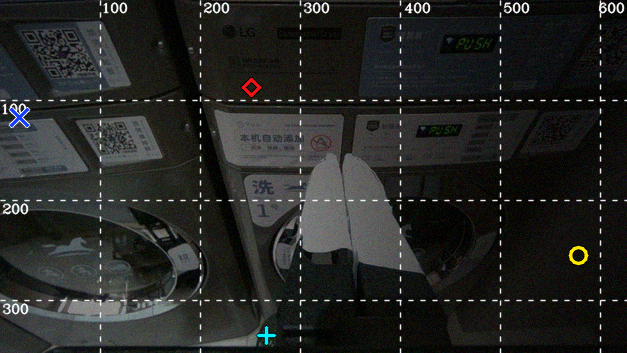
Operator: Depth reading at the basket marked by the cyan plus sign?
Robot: About 952 millimetres.
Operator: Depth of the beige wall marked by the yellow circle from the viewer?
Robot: About 822 millimetres.
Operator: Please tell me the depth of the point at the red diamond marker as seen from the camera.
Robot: About 430 millimetres.
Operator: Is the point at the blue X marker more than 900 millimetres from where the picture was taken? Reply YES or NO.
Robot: NO.
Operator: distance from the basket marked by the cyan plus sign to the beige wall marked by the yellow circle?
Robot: About 877 millimetres.
